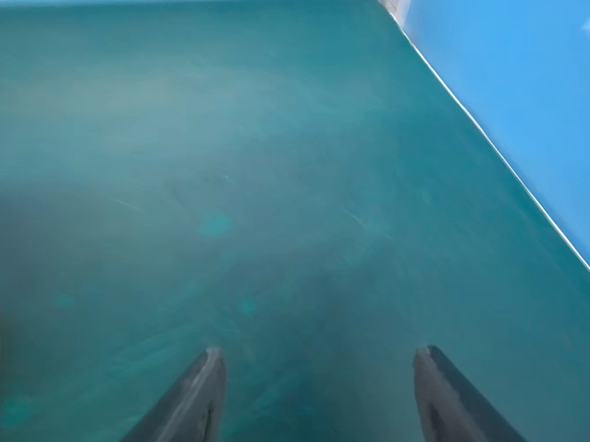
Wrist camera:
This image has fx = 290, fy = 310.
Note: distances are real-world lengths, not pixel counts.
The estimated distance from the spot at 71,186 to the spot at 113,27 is 8 inches.
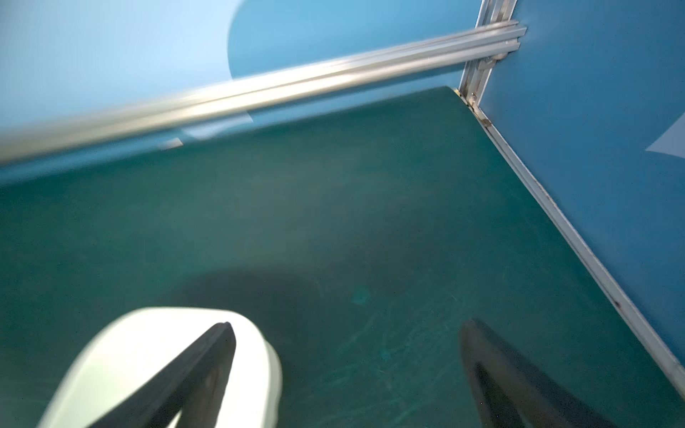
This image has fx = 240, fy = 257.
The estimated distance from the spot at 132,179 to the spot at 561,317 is 23 inches.
